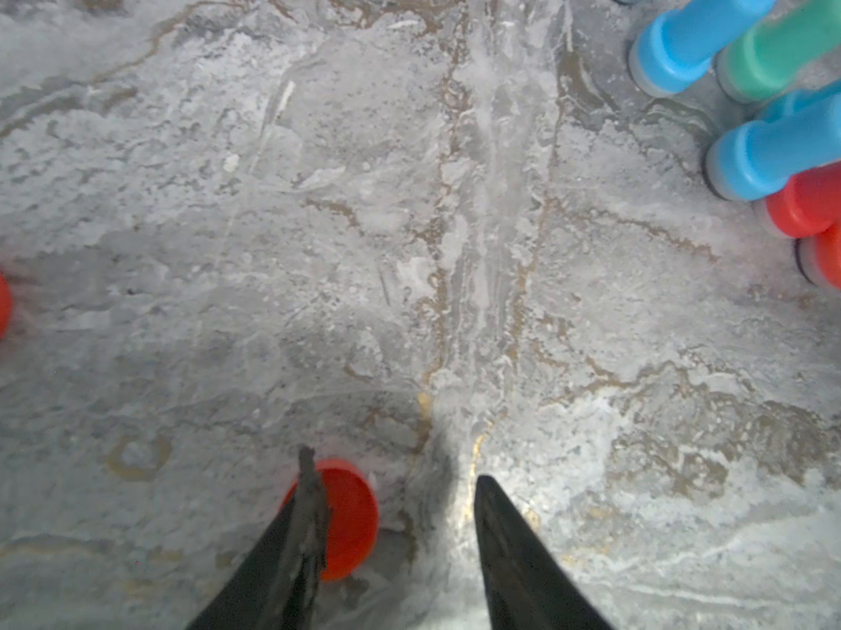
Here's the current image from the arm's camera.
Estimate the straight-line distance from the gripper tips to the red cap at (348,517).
15 mm
